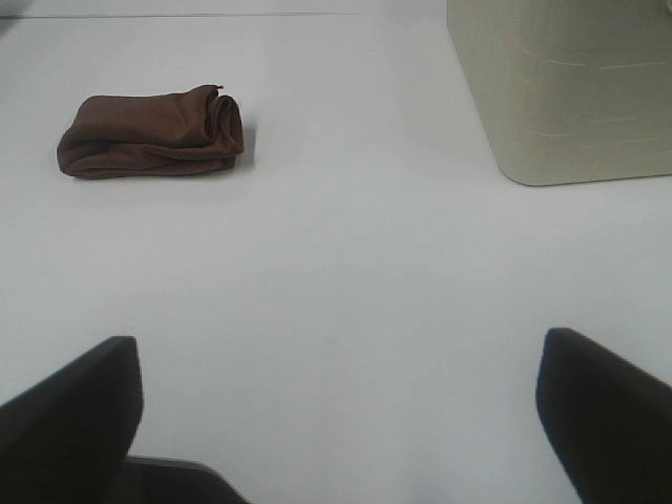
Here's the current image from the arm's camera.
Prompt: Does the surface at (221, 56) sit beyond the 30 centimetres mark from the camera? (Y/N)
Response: Y

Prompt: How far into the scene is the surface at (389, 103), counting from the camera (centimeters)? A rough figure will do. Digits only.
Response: 57

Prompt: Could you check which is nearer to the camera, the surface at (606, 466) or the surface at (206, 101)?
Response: surface at (606, 466)

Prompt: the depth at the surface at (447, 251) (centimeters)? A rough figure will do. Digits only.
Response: 44

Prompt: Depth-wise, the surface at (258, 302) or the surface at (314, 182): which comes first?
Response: surface at (258, 302)

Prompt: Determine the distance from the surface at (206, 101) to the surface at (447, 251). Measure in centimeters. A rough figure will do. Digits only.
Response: 26

